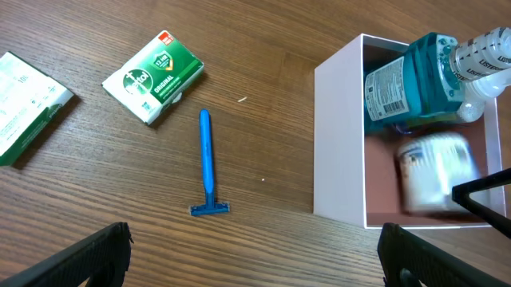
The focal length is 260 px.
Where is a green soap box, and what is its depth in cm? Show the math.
Pixel: (153, 76)
Endpoints: (125, 107), (185, 47)
Apparent span = √((185 − 125)² + (107 − 47)²) = 85 px
Physical span ≈ 8.7 cm
Depth = focal length × physical span ÷ apparent span = 260 × 8.7 ÷ 85 = 26.6 cm
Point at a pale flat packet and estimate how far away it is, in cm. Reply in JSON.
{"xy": [23, 104], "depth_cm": 22.3}
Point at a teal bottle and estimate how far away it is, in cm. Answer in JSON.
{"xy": [407, 76], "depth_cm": 25.5}
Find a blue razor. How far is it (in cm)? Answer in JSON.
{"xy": [207, 163], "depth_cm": 27.5}
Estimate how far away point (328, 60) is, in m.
0.32
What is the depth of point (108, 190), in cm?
25.8
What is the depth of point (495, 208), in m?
0.29
